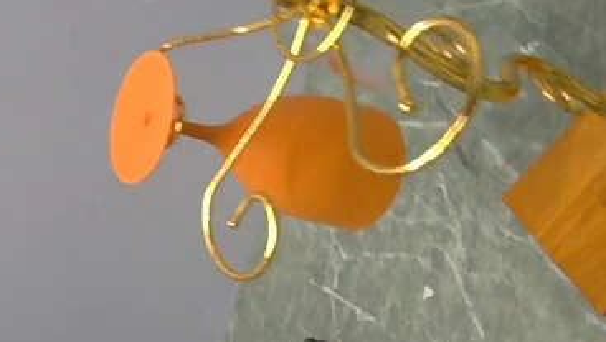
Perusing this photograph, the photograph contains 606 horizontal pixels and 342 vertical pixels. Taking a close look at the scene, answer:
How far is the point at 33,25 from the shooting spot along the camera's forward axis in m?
0.682

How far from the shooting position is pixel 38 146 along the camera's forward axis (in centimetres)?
70.6

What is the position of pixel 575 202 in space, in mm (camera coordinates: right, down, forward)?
(189, 25, 561)

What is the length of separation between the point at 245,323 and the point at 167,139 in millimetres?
507

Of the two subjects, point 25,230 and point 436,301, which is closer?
point 436,301

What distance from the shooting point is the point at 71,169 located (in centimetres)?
73.2

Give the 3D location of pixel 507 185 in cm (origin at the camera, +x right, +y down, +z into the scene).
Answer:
(16.1, 1.5, 63.1)

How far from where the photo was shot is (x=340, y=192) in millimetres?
466

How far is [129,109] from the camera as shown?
1.392ft

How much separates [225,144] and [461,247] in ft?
0.944

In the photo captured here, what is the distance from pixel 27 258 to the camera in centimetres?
72.3

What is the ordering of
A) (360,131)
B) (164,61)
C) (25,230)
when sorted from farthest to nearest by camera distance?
(25,230), (360,131), (164,61)

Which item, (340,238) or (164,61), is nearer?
(164,61)

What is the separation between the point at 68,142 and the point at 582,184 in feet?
1.534

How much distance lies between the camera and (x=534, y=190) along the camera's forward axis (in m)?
0.587

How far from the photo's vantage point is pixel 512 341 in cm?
59.2

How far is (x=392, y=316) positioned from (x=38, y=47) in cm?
42.9

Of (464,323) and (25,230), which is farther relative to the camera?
(25,230)

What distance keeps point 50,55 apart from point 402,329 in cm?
43.0

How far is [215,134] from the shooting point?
1.451 feet

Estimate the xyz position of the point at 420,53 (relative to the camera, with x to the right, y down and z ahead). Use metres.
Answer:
(0.054, -0.055, 0.376)

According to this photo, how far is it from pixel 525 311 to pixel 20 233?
1.583 ft

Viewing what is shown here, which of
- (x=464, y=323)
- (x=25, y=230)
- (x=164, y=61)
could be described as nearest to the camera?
(x=164, y=61)
